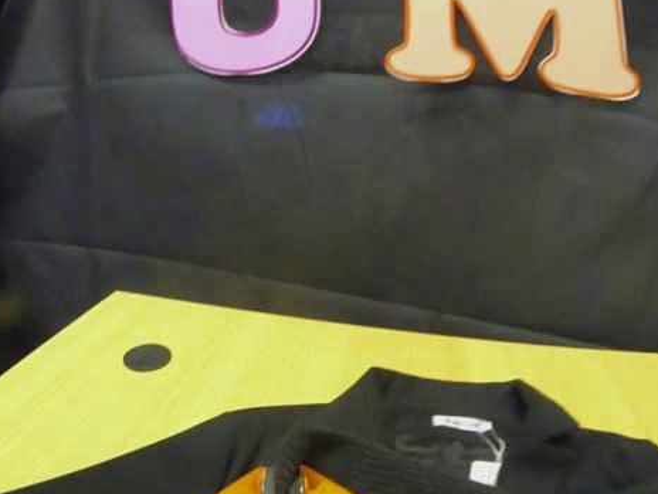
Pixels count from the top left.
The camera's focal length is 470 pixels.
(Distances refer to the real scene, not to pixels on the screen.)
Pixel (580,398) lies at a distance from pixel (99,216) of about 84.7cm.
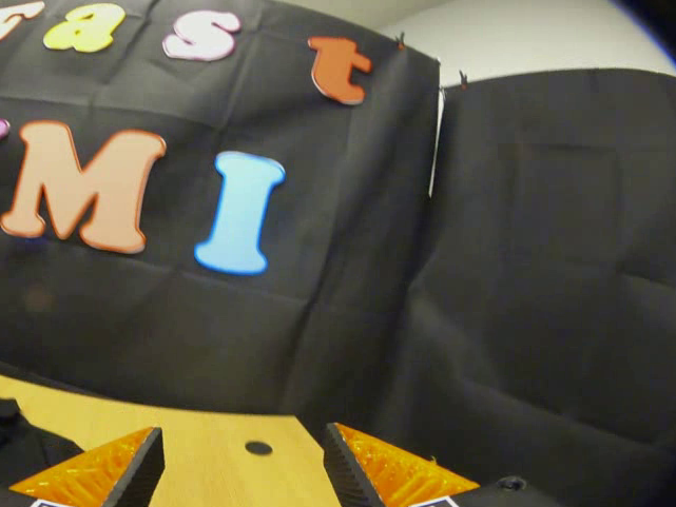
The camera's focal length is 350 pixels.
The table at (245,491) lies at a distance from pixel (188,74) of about 102.8cm.
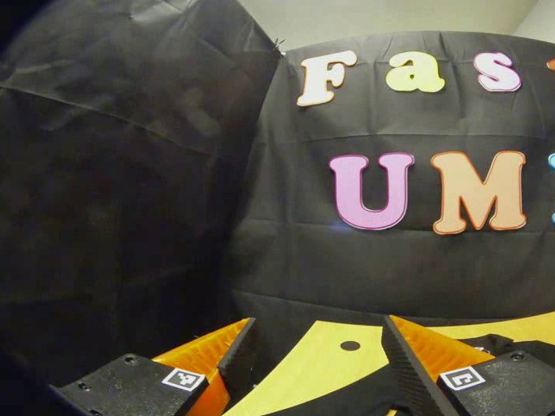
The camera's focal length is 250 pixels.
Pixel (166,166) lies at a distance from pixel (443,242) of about 84.0cm.
